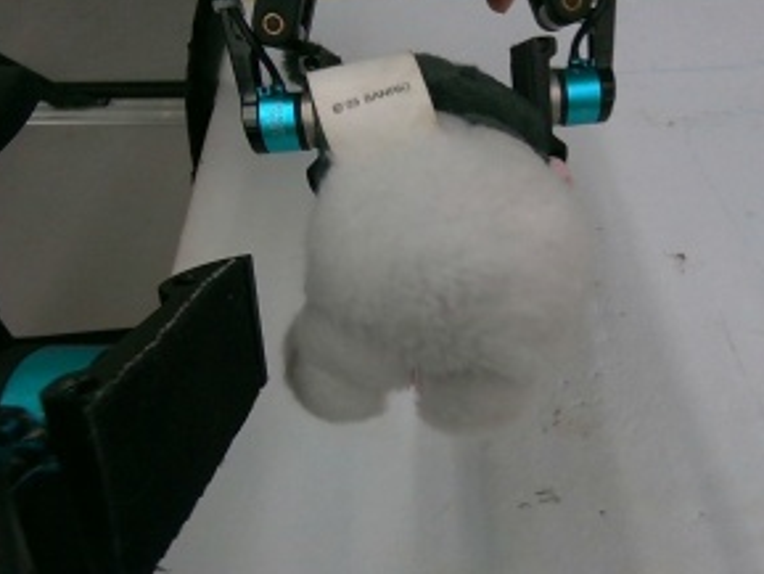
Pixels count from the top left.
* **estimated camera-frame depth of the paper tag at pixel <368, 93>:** 8.9 cm.
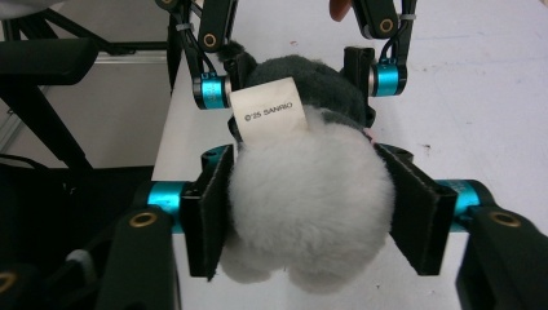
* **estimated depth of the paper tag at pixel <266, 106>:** 8.7 cm.
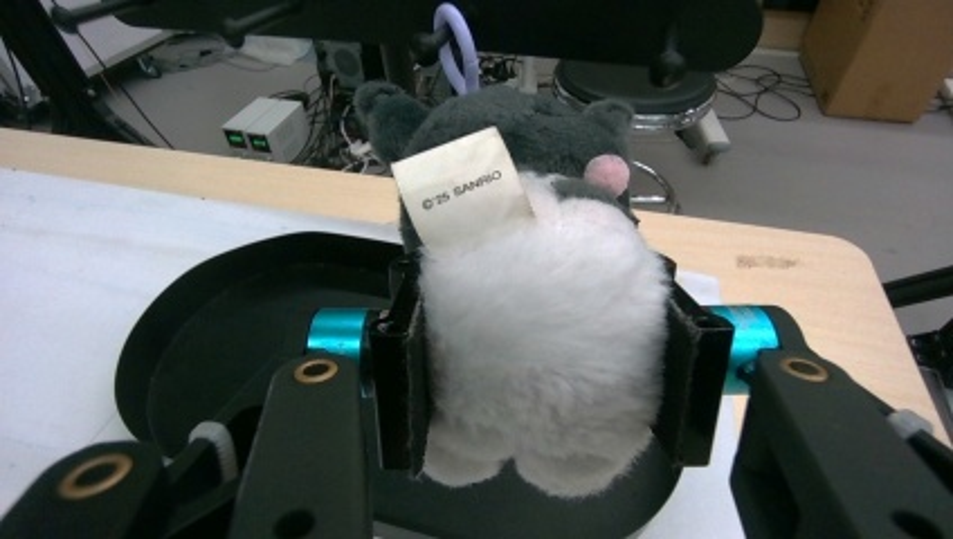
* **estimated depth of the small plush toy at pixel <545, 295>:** 8.3 cm.
